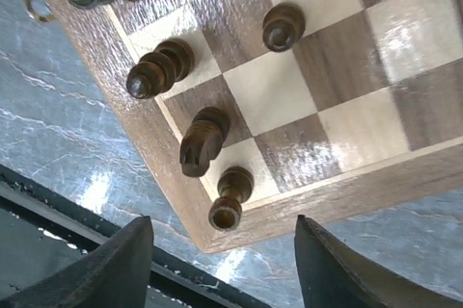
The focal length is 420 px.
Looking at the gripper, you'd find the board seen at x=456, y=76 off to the right in this shot.
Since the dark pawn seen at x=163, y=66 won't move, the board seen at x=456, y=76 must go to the left in the image to meet it.
